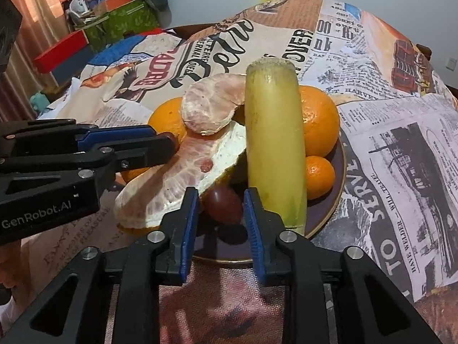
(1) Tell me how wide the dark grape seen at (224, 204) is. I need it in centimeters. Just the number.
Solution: 2.3
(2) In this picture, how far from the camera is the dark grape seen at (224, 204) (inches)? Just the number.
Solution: 5.1
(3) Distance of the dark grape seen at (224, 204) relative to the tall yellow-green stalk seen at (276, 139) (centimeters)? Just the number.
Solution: 4.9
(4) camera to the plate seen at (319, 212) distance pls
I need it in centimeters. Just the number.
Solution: 14.3
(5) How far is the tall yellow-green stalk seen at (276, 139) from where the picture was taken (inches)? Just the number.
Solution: 5.0
